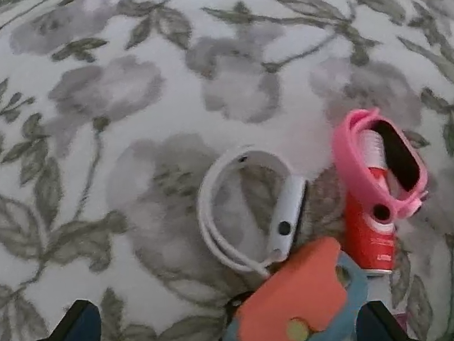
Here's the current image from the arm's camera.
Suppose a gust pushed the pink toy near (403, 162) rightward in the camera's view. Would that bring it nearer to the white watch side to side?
no
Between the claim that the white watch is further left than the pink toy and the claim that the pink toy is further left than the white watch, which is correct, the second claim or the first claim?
the first claim
